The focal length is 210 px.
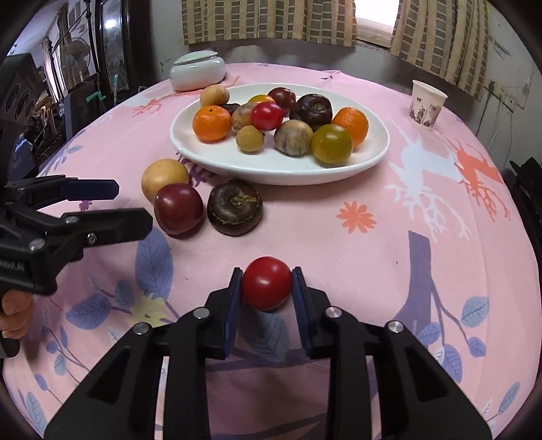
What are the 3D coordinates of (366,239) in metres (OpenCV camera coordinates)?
(0.076, 0.014, 0.147)

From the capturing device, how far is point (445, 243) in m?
0.14

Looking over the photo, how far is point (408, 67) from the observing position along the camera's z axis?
0.59 meters

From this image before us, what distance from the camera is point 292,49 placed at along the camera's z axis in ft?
2.51

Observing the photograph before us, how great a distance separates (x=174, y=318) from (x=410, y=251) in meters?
0.18

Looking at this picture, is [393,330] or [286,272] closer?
[393,330]

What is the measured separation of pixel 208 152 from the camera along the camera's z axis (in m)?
0.21

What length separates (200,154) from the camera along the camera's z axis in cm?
20.3

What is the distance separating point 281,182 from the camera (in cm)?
15.3

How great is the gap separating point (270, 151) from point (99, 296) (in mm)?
210

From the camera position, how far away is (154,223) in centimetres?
16.0

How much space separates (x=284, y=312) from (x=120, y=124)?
425 millimetres

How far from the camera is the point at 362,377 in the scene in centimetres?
4.4

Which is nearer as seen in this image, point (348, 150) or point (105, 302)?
point (105, 302)

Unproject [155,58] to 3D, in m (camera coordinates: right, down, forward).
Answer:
(-0.810, -1.164, 0.981)

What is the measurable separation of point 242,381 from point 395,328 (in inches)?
3.38

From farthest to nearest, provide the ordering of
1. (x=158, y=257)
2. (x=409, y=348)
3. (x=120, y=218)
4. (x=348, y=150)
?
(x=348, y=150)
(x=158, y=257)
(x=120, y=218)
(x=409, y=348)

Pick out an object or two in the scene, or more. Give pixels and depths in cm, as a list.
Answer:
- dark red plum [179,209]: 13.3 cm
- paper cup [428,103]: 23.7 cm
- small red tomato [267,287]: 10.6 cm
- dark brown fruit [234,207]: 14.6 cm
- pale lidded ceramic jar [197,72]: 35.5 cm
- yellow round fruit [164,178]: 15.6 cm
